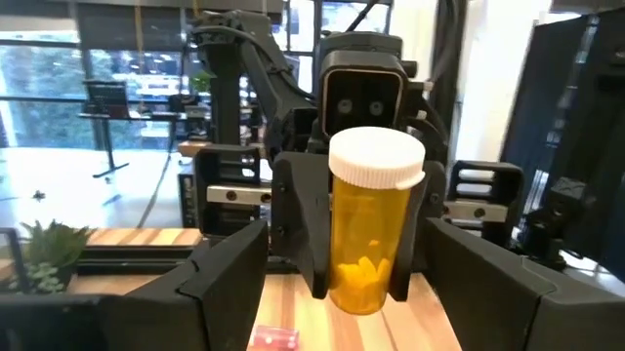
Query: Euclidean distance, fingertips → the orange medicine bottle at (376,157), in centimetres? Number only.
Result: 3.7
